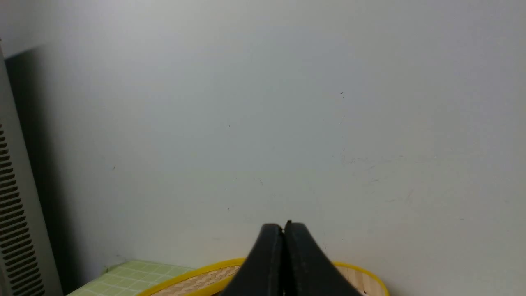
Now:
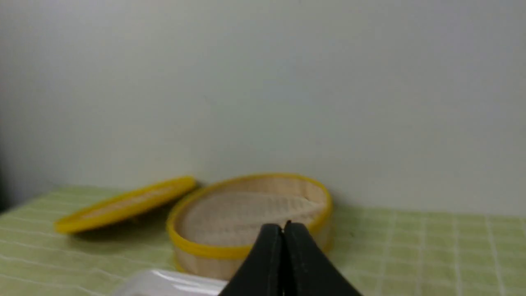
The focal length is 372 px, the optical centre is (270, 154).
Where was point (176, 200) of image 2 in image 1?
hidden
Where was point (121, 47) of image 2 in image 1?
[195, 141]
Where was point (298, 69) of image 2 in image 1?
[353, 165]
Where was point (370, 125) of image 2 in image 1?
[427, 221]
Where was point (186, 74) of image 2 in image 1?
[250, 165]
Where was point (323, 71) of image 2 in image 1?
[378, 168]
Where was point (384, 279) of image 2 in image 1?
out of view
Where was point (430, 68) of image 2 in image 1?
[484, 170]
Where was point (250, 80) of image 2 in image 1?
[308, 173]
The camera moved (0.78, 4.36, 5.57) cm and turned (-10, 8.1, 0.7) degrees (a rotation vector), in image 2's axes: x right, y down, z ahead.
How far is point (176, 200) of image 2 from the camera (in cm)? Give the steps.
Same point in image 1: hidden, so can't triangulate
Estimated depth ~ 78.1 cm
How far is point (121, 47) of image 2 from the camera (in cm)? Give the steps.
Same point in image 1: (195, 141)
Lens distortion: small
Without the rotation = (195, 141) rotated by (10, -8.1, -0.7) degrees = (135, 74)
Shift in y = 74 - 47 = 27 px
Pixels from centre = 74 - 154 = -80 px
Depth = (focal length * move down - pixels from centre * move ahead) / shift = (372 * 4.36 - (-80) * 5.57) / 27 = (1621.92 - (-445.6)) / 27 = 2067.52 / 27 = 76.6 cm
